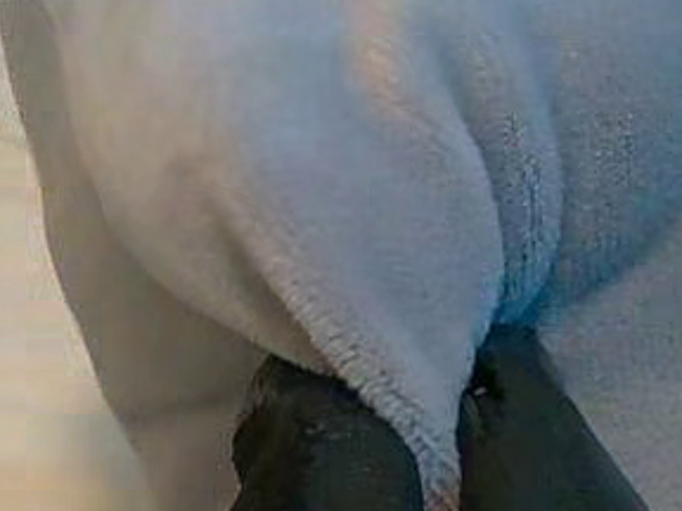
In terms of distance to the camera, which is greater: the spot at [330, 410] or the spot at [676, 91]?
Answer:
The spot at [676, 91]
Depth estimate for the spot at [358, 344], please.
Answer:
7.4 centimetres
At what distance from the camera does the spot at [538, 102] appear?
Answer:
9.3 centimetres
Is the gap between the camera and the spot at [578, 74] smaller than 20 centimetres? Yes or no?
Answer:
Yes
